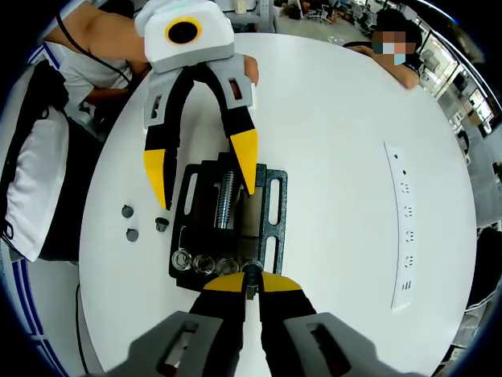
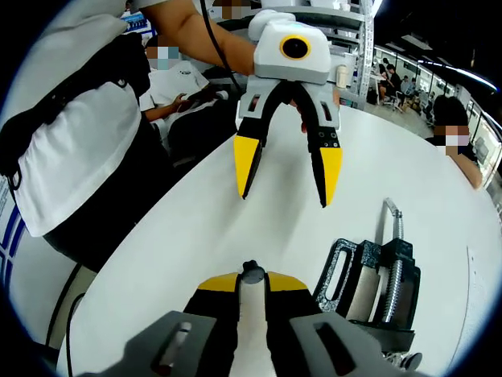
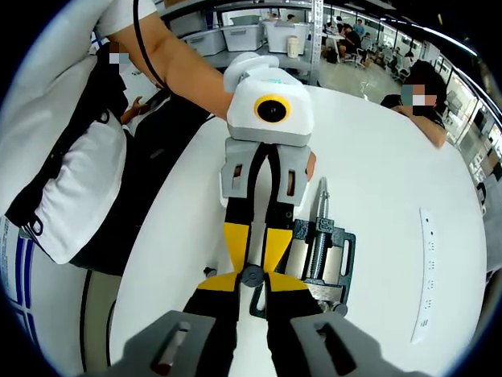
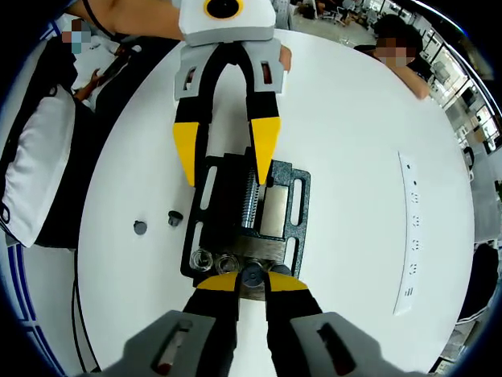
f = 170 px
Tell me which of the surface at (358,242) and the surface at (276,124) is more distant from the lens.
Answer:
the surface at (358,242)
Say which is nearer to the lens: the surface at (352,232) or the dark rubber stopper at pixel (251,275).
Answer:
the dark rubber stopper at pixel (251,275)
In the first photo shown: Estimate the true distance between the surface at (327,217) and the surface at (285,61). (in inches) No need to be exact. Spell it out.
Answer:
fourteen inches
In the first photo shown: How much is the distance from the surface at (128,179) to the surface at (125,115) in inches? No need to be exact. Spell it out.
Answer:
seven inches
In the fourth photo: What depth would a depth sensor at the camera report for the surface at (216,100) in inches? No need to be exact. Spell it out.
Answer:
ten inches
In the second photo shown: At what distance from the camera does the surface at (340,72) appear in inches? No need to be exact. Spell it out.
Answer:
thirty inches
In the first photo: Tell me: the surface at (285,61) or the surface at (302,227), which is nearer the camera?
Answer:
the surface at (302,227)
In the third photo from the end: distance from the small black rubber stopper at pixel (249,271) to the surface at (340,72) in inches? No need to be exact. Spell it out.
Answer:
forty-six inches
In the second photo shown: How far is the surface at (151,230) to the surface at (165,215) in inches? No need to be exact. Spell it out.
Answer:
one inch
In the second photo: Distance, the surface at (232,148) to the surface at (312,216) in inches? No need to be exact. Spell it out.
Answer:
eight inches
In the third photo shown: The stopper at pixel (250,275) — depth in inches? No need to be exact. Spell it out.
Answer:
five inches
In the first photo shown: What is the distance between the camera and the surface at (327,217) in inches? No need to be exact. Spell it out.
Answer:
eight inches
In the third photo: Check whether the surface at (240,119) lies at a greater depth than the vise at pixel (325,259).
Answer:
no
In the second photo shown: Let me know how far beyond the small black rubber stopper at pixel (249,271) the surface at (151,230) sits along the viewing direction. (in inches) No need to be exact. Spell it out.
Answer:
three inches
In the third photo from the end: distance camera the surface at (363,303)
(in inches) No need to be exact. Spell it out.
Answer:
four inches
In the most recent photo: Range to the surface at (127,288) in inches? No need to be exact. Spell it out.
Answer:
six inches
